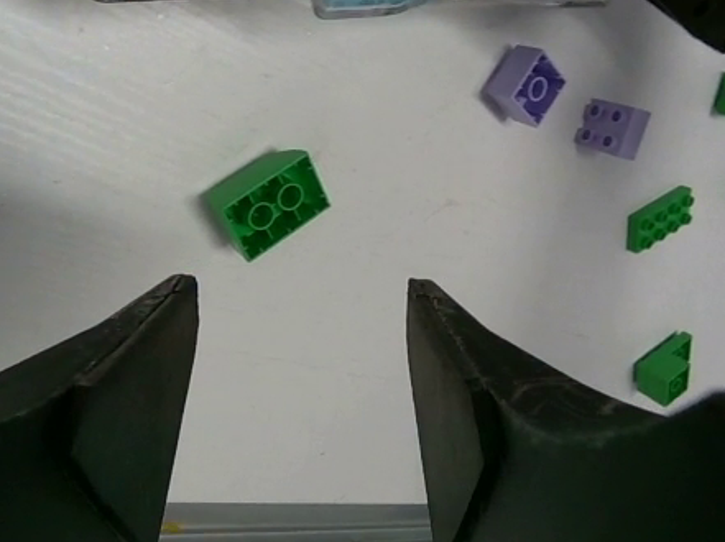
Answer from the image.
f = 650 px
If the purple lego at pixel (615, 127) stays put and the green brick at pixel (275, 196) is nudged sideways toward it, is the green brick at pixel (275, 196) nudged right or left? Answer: right
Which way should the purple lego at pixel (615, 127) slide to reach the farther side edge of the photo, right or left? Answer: left
